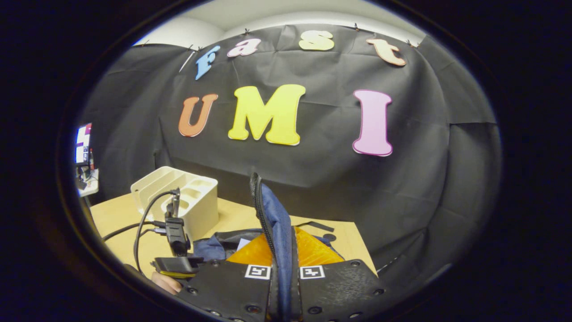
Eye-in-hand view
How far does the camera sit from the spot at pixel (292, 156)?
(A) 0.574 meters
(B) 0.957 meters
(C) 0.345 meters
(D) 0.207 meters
A
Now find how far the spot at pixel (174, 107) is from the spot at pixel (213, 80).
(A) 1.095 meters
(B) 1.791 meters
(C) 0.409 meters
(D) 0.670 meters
C
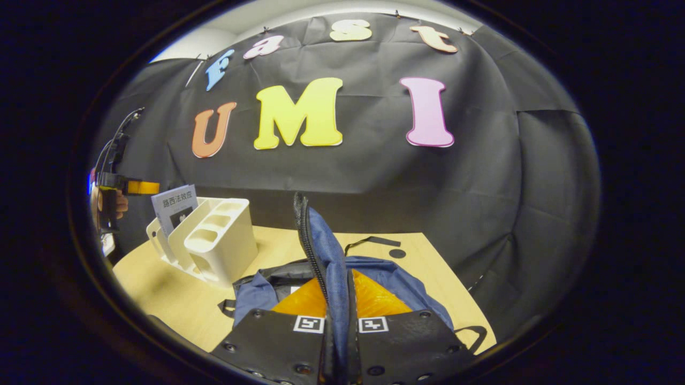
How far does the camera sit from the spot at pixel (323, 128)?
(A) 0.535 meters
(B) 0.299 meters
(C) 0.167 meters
A
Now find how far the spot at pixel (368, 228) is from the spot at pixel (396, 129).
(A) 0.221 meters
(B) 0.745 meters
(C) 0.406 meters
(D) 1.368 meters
C
